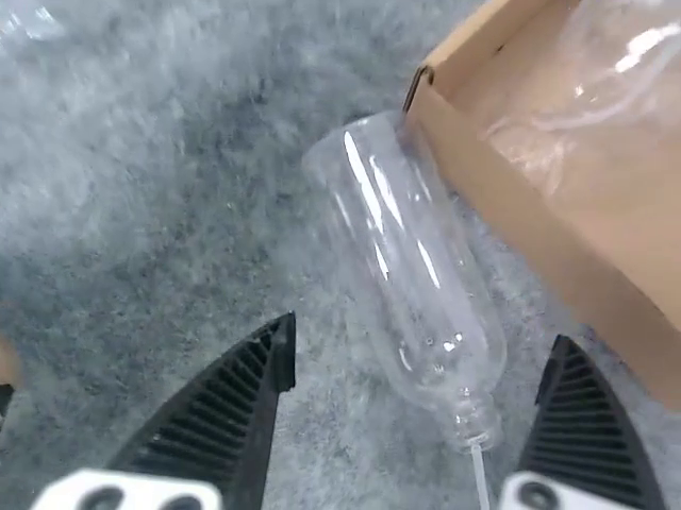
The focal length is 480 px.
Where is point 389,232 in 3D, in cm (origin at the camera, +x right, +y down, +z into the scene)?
(2.1, -0.9, 18.5)

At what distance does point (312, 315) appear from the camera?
186 mm

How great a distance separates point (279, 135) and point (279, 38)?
0.141 ft

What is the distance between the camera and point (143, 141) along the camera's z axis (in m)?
0.20

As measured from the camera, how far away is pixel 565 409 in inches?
3.74

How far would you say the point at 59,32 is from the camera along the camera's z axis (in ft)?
0.67

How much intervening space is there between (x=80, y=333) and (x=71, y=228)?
0.137 ft

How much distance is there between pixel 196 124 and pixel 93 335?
94mm

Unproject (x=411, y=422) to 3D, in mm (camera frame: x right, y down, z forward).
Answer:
(28, 62, 180)

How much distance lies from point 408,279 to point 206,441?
0.11 metres

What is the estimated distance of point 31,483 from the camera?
0.18 metres

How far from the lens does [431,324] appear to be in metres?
0.18

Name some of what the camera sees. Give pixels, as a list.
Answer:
- clear bottle (410, 250)

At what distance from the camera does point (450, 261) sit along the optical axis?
0.607 feet

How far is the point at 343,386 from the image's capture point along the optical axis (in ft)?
0.59
